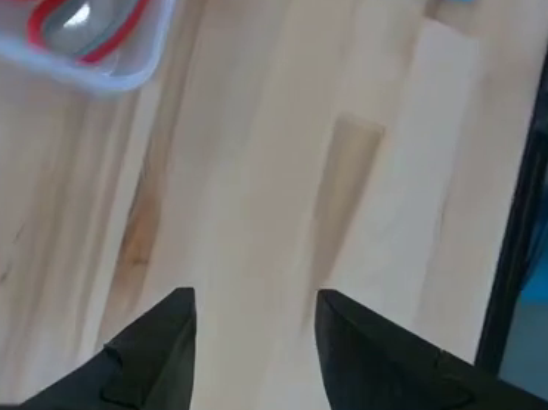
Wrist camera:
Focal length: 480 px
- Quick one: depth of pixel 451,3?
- 29.7 cm
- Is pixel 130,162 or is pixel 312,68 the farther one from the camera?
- pixel 312,68
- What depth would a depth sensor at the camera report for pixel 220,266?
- 24.0 cm
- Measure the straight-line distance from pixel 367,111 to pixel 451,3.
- 8.7 cm
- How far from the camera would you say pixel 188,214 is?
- 23.3 cm
